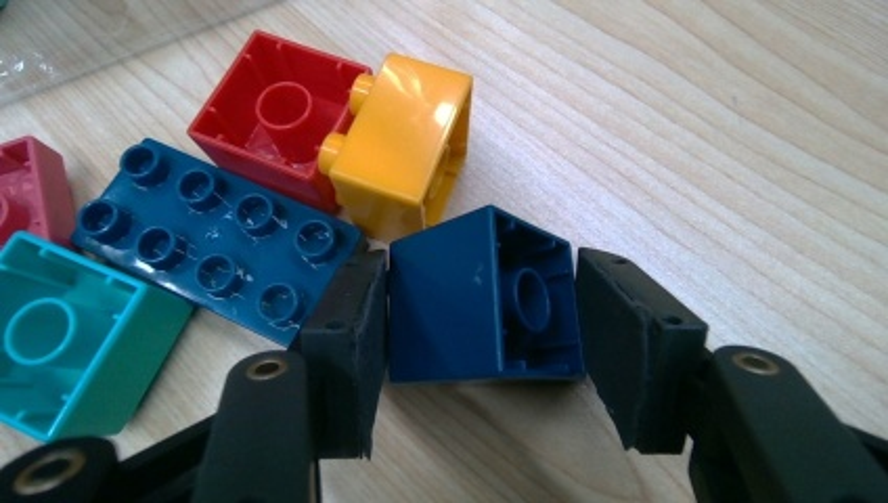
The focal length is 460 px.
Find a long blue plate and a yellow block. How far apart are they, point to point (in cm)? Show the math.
Long blue plate: pixel (210, 239), depth ≈ 10.7 cm
Yellow block: pixel (407, 137), depth ≈ 9.1 cm
Offset across the image ≈ 5.2 cm
Depth offset = 10.7 - 9.1 = 1.6 cm
Distance = √(offset across the image² + depth offset²) = √(5.2² + 1.6²) = 5.4 cm
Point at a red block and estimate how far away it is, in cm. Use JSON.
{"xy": [275, 114], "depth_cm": 10.8}
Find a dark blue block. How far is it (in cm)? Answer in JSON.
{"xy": [484, 296], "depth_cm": 7.3}
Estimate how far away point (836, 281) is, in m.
0.112
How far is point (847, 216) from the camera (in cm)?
11.7
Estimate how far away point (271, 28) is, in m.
0.138
